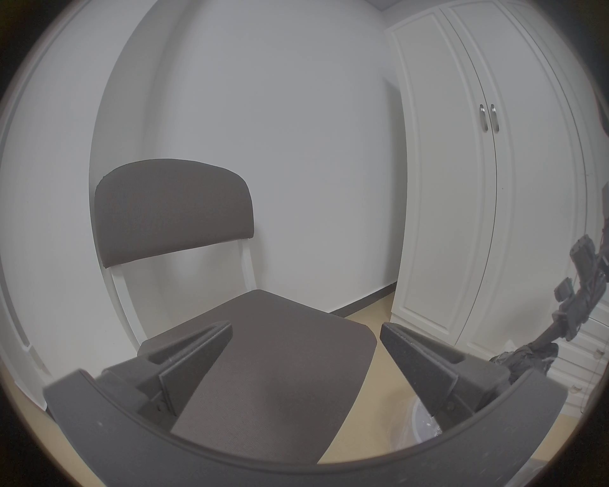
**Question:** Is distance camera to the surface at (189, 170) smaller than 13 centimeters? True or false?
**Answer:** false

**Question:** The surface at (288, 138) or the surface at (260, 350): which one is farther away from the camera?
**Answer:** the surface at (288, 138)

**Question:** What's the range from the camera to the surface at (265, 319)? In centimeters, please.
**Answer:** 34.6 centimeters

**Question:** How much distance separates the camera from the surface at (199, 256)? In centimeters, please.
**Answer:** 51.7 centimeters

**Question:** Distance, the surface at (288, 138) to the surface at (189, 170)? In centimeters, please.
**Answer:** 42.3 centimeters

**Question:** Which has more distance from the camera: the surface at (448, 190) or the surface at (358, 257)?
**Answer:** the surface at (358, 257)

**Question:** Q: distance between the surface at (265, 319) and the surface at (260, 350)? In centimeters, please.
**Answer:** 9.3 centimeters

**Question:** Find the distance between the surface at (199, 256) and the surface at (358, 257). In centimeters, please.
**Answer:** 78.5 centimeters

